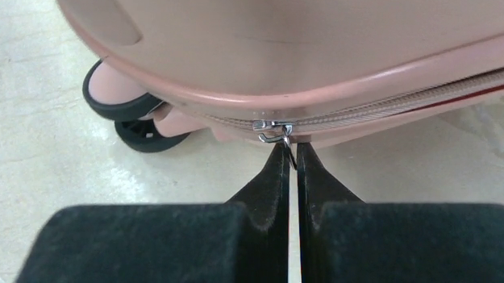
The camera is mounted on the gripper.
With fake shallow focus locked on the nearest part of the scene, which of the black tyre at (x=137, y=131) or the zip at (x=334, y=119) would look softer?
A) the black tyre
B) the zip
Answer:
A
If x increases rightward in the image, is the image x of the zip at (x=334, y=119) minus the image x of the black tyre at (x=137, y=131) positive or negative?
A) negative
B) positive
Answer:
B
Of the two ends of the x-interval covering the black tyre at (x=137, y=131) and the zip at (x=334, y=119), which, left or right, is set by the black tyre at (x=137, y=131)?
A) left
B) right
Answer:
A
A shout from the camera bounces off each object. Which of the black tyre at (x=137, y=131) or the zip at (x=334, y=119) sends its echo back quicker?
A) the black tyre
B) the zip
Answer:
B
